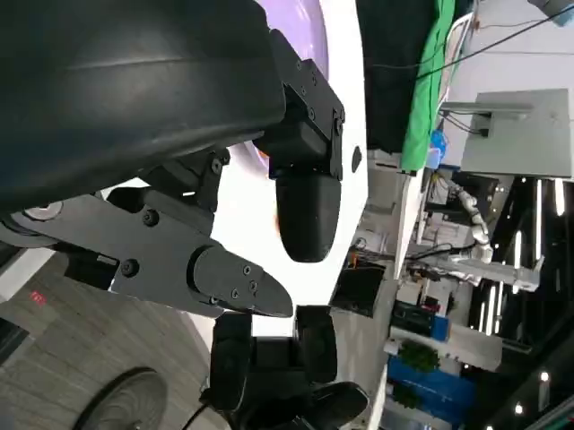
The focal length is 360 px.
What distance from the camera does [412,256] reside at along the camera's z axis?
99.97 inches

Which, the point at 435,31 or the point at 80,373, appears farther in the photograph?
the point at 80,373

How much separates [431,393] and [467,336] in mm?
886

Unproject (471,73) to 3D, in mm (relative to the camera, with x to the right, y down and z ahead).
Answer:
(1036, -833, 2022)

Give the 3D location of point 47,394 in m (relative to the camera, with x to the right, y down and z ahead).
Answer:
(-0.704, 0.516, 1.003)

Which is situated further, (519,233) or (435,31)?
(519,233)

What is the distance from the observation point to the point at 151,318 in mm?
1329

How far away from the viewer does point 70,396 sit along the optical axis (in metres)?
1.076

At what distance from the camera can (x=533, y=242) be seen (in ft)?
13.921

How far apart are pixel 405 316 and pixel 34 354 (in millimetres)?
4564

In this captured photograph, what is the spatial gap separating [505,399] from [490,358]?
1.613 feet

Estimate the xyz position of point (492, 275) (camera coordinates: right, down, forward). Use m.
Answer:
(1.309, 0.388, 2.283)

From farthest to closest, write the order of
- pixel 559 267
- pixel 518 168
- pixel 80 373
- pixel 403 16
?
1. pixel 559 267
2. pixel 518 168
3. pixel 80 373
4. pixel 403 16

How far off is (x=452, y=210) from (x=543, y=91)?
120.5 cm

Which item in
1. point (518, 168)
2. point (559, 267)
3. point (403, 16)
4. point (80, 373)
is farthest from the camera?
point (559, 267)

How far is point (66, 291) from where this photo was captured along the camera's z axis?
3.288 ft

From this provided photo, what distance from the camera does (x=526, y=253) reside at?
435.5 cm

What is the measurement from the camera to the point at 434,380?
181.18 inches

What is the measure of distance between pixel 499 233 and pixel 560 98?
384.1cm

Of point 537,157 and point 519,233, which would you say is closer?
point 537,157

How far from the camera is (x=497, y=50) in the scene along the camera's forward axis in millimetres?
1889

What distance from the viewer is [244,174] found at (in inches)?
14.08

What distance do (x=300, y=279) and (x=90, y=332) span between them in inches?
34.64
